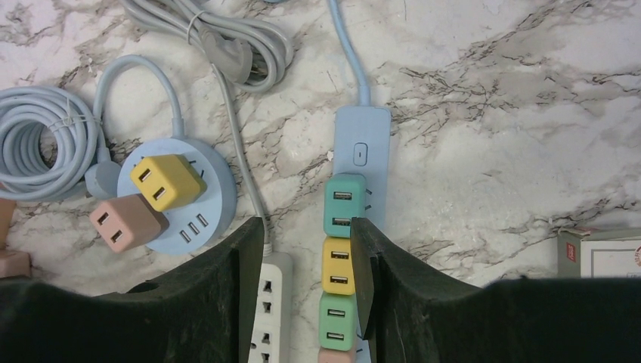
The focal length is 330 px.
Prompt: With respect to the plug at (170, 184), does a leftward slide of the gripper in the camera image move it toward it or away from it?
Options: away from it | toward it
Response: toward it

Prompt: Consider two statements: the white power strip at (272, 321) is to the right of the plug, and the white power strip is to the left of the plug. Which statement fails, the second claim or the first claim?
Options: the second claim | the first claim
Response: the second claim

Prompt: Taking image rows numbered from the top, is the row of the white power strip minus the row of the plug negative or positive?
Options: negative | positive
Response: positive

